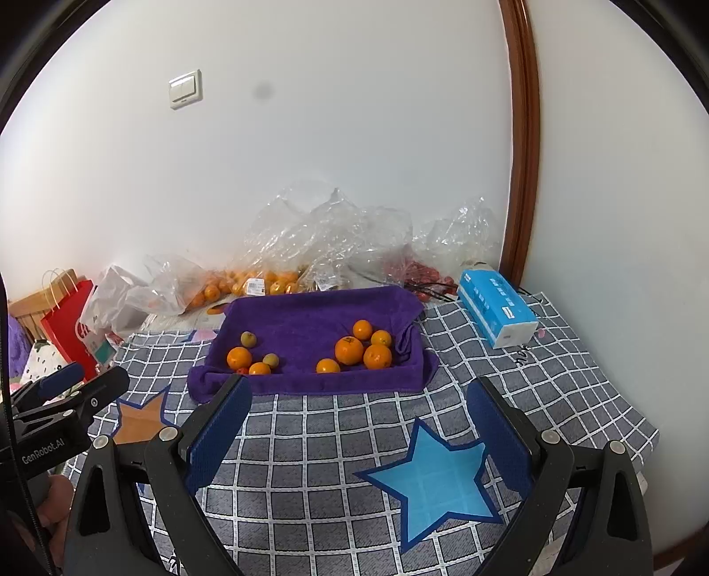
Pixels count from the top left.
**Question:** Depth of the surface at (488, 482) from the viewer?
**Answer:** 234mm

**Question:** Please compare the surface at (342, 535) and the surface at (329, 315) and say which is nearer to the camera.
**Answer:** the surface at (342, 535)

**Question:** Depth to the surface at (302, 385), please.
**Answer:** 357mm

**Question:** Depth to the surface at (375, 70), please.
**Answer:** 424mm

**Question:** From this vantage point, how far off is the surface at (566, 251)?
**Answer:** 464mm

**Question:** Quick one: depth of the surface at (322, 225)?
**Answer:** 552mm

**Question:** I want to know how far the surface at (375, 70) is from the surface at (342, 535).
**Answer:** 765mm

